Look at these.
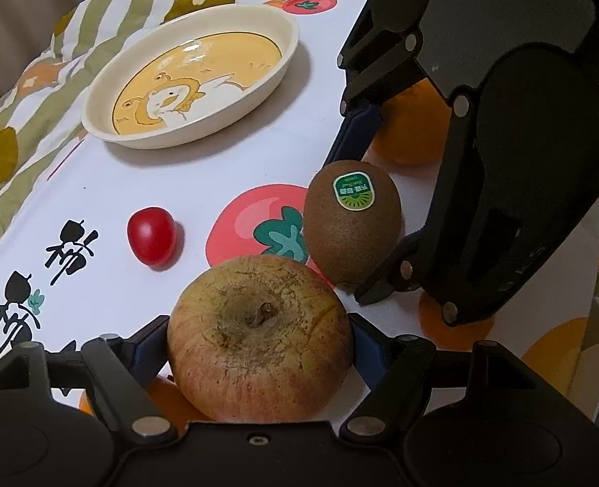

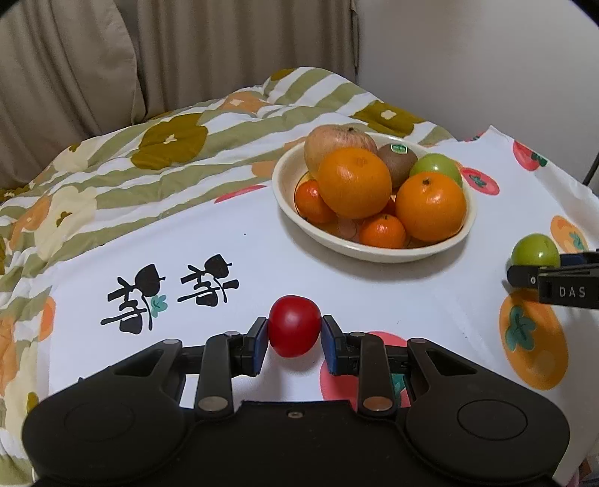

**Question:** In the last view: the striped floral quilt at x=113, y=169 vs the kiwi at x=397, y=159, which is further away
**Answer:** the striped floral quilt

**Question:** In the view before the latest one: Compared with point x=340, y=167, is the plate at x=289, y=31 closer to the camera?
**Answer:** nope

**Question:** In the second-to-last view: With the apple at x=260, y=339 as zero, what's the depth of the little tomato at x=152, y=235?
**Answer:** 83 millimetres

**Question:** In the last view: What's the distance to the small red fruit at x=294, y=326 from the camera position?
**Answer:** 139 millimetres

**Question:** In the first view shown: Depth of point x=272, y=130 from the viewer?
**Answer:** 248 millimetres

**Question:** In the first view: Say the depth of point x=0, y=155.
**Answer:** 596 millimetres

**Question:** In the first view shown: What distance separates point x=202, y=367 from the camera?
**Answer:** 109 millimetres

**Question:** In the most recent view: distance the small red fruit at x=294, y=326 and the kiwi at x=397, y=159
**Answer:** 206 millimetres

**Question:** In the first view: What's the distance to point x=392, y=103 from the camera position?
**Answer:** 179 millimetres

